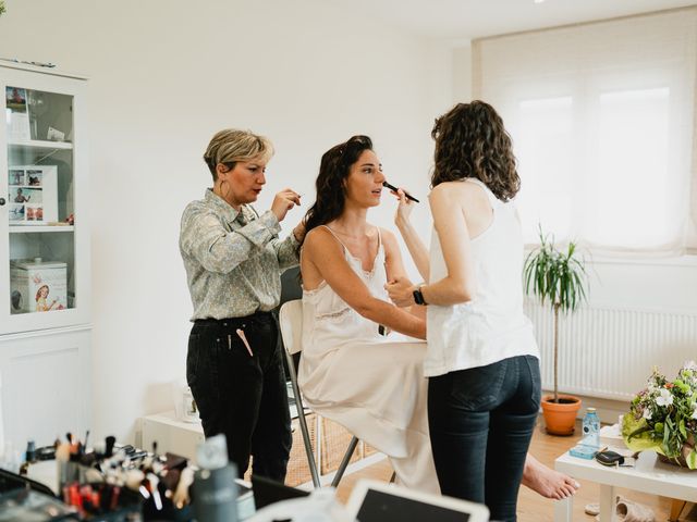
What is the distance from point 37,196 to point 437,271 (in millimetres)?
1656

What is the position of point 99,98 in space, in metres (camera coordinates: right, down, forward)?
(-1.09, -0.71, 3.37)

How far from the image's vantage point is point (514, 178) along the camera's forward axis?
2082 mm

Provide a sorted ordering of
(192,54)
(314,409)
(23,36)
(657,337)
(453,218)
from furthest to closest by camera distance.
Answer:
(657,337), (192,54), (23,36), (314,409), (453,218)

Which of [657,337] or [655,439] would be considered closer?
[655,439]

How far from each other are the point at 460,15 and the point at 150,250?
8.48 feet

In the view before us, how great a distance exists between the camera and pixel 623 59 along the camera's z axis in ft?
16.0

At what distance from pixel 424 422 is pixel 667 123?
3.34 m

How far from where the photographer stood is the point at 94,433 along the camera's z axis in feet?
11.1

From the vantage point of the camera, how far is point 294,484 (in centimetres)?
361

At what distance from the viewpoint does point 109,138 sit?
3416 mm

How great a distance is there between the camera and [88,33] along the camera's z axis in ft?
10.9

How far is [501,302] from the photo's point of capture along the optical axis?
198 cm

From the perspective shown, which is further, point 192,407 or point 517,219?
point 192,407

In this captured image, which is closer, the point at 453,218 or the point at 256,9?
the point at 453,218

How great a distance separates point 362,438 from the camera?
2182mm

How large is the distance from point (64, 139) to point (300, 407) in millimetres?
1427

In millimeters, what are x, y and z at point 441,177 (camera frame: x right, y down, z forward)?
(252, -225, 2076)

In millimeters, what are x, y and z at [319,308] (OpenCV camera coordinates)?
(-89, 145, 2357)

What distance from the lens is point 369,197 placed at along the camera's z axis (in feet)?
7.95

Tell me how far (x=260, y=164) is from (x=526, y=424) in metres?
1.12

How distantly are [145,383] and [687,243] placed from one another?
3.30m

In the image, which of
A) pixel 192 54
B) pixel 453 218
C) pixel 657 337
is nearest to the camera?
pixel 453 218
